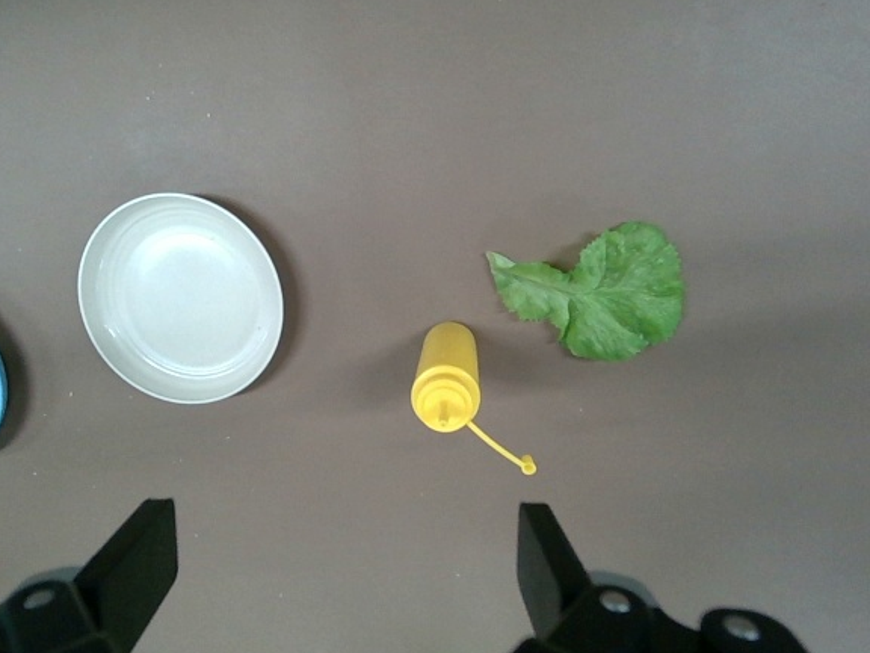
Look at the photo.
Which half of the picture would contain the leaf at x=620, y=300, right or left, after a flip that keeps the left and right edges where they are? right
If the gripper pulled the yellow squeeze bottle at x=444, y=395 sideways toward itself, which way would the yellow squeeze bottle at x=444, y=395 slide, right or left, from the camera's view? left
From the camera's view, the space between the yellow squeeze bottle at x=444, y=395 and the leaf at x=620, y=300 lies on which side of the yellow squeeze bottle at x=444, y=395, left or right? right
